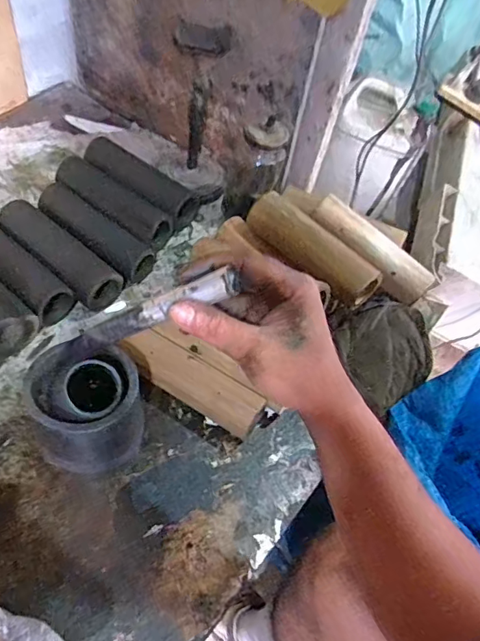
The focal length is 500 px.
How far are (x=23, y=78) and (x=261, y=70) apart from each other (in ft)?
1.368

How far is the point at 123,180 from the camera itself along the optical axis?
2.291ft

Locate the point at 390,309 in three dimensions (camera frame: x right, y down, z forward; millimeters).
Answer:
(181, -8, 651)

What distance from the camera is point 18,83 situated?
32.79 inches

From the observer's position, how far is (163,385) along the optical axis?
0.538 m

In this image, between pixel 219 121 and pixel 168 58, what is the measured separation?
0.114 meters

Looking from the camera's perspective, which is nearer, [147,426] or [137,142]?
[147,426]

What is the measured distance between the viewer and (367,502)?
348mm

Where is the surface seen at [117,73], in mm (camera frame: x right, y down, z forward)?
(-206, -394, 847)

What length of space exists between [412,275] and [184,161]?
0.377 m

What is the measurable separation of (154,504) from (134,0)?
687mm

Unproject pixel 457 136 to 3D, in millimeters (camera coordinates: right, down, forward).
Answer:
(413, -346, 1078)

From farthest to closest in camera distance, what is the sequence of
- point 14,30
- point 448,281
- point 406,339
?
point 448,281
point 14,30
point 406,339

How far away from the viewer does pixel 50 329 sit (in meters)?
0.587

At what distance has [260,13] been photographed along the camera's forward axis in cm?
65.2

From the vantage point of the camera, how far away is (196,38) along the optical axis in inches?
28.31

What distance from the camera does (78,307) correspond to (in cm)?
61.3

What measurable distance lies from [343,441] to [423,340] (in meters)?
0.352

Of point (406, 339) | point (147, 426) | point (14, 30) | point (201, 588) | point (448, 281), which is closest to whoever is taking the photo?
point (201, 588)

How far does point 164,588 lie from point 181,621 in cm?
3.2

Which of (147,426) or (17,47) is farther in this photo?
(17,47)

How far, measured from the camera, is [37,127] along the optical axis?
81.9 cm

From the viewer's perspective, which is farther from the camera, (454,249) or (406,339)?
(454,249)
